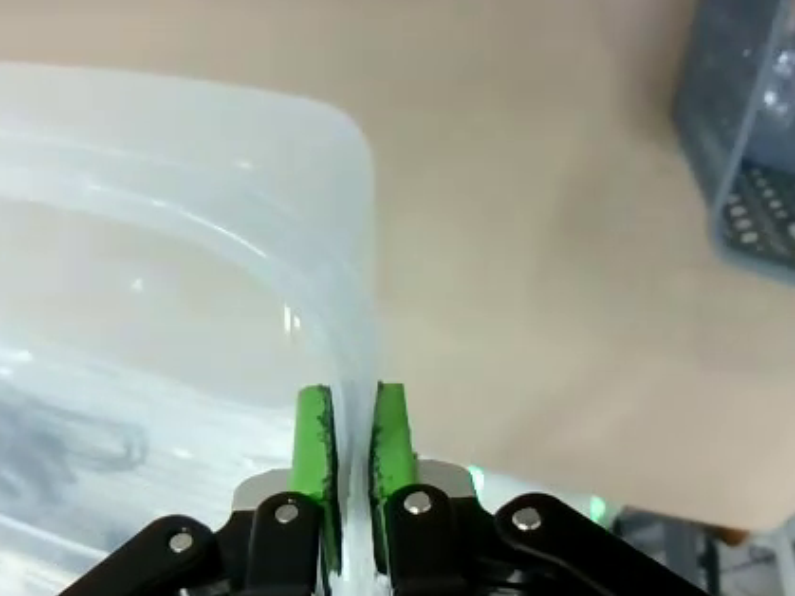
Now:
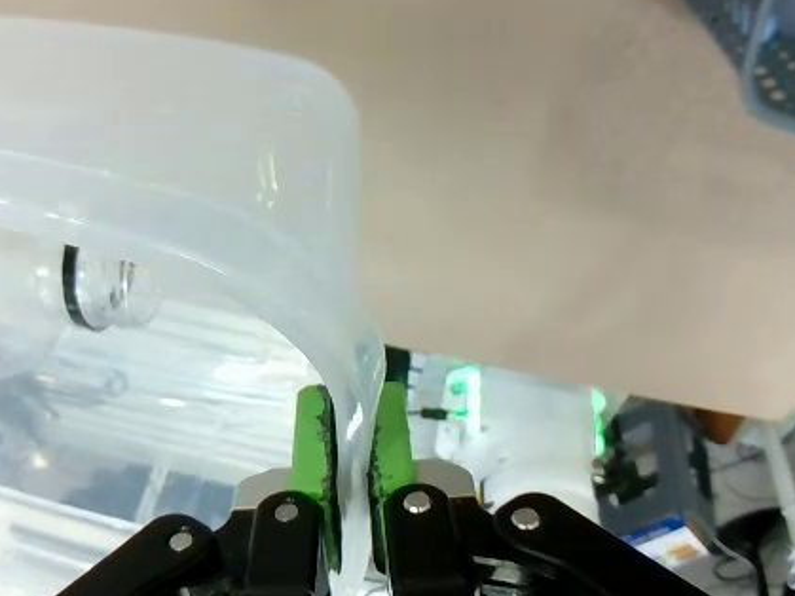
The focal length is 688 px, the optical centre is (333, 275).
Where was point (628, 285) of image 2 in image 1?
[619, 401]
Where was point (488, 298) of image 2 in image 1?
[484, 406]
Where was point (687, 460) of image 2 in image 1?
[697, 560]
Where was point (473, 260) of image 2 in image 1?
[471, 371]
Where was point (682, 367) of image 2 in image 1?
[670, 478]
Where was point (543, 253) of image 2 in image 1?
[537, 368]
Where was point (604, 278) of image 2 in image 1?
[595, 393]
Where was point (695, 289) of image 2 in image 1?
[683, 406]
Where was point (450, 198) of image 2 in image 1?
[451, 313]
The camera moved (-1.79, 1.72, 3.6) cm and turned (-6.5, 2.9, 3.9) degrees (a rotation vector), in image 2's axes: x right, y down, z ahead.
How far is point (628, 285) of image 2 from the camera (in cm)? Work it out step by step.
Match in image 1: (619, 401)
Lens distortion: too large to triangulate
Depth ≈ 45.8 cm
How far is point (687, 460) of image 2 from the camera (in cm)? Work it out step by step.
Match in image 1: (697, 560)
Lens distortion: too large to triangulate
Depth ≈ 158.5 cm
